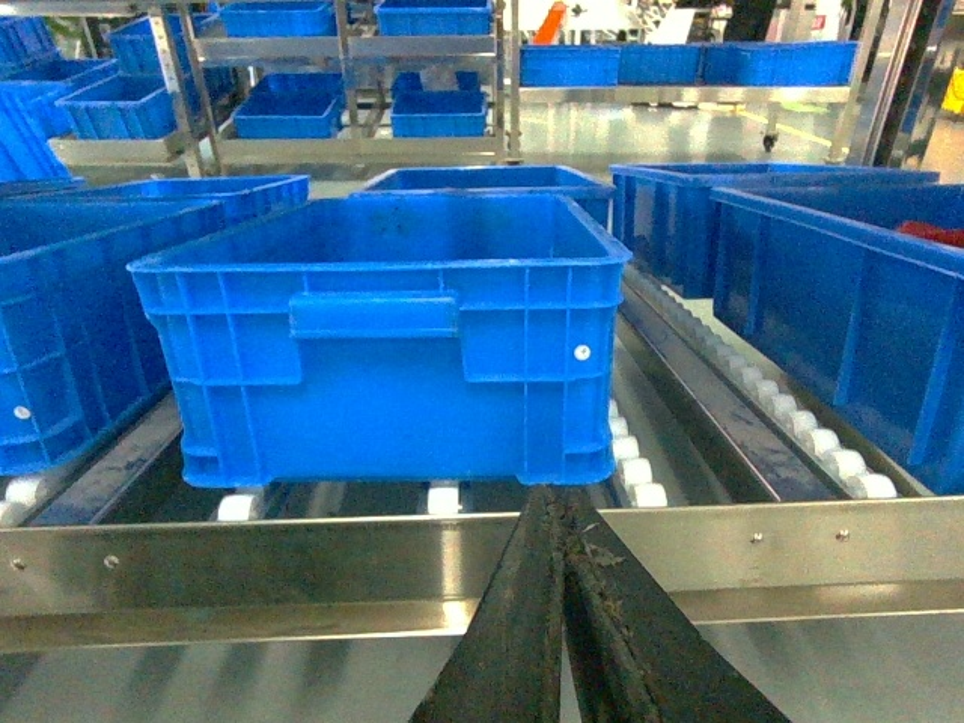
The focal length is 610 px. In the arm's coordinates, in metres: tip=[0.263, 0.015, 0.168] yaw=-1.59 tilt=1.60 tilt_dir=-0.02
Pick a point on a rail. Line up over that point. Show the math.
Rail: pixel (228, 580)
Spot straight below the gripper: below the picture
Offset right in the picture ≈ -0.183 m
Offset up in the picture ≈ 0.195 m
Picture right, in the arm's axes = (cos(yaw), sin(yaw)) = (cos(-1.59), sin(-1.59)) = (-0.019, -1.000)
Picture up, in the arm's axes = (-sin(yaw), cos(yaw)) = (1.000, -0.019)
Move = offset right * picture right + offset up * picture up = -0.183 * (-0.019, -1.000) + 0.195 * (1.000, -0.019) = (0.198, 0.179) m
Goal = tip + move = (0.263, 0.015) + (0.198, 0.179) = (0.461, 0.194) m
Length of the move = sqrt(0.198^2 + 0.179^2) = 0.267 m
Lined up to begin with (within 0.02 m)? 0.267 >= 0.02, so no
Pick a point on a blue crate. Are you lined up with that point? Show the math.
Blue crate: pixel (384, 332)
Spot straight below the gripper: below the picture
Offset right in the picture ≈ -0.079 m
Offset up in the picture ≈ 0.258 m
Picture right, in the arm's axes = (cos(yaw), sin(yaw)) = (cos(-1.59), sin(-1.59)) = (-0.019, -1.000)
Picture up, in the arm's axes = (-sin(yaw), cos(yaw)) = (1.000, -0.019)
Move = offset right * picture right + offset up * picture up = -0.079 * (-0.019, -1.000) + 0.258 * (1.000, -0.019) = (0.260, 0.074) m
Goal = tip + move = (0.263, 0.015) + (0.260, 0.074) = (0.523, 0.089) m
Length of the move = sqrt(0.260^2 + 0.074^2) = 0.270 m
Lined up (within 0.02 m)? 0.270 >= 0.02, so no
